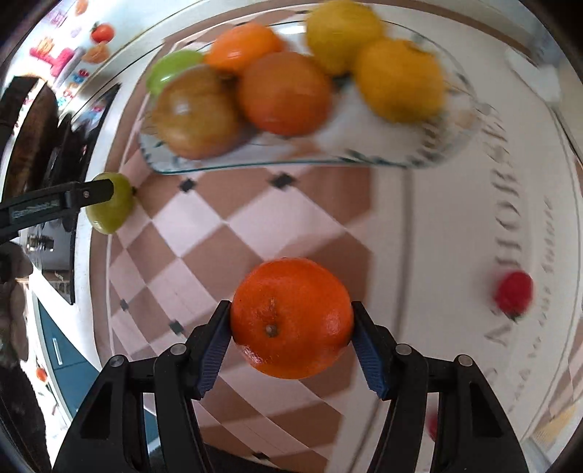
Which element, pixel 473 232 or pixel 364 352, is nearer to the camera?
pixel 364 352

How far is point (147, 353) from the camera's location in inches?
6.85

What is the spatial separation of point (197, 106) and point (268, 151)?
0.055 meters

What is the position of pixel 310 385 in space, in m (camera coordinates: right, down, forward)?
(0.014, 0.096, 0.135)

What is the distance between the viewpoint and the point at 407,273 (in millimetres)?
125

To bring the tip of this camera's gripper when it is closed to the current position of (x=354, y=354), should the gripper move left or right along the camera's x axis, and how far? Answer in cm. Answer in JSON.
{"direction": "right", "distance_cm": 4.0}

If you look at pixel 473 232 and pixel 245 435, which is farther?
pixel 245 435

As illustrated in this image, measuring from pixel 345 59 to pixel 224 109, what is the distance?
0.084 m

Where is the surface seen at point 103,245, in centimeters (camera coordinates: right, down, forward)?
(-22.3, -0.2, 20.0)

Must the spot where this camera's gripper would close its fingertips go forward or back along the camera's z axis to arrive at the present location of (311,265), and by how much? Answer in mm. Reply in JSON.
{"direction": "back", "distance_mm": 31}

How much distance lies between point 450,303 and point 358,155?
10.9cm

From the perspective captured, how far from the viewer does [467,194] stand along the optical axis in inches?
4.53

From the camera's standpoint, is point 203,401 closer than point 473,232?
No

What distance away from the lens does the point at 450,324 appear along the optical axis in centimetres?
11.4

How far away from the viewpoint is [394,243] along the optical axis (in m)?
0.128

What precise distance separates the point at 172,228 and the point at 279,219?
3.67 inches

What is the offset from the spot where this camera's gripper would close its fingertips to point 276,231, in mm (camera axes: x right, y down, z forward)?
(-10, -47, 17)

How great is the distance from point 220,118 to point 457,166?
15.6 centimetres

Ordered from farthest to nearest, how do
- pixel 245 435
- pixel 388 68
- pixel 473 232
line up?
pixel 245 435, pixel 473 232, pixel 388 68

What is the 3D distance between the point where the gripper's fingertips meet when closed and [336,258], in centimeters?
4.1

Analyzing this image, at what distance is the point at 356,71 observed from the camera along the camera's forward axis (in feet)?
0.308

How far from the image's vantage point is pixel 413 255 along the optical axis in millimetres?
124

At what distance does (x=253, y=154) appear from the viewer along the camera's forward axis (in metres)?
0.137

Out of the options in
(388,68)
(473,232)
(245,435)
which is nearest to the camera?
(388,68)

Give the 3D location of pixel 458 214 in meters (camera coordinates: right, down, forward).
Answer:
(0.110, -0.022, 0.117)

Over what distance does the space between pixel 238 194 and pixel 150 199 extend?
0.098 meters

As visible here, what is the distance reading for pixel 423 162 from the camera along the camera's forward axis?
0.325ft
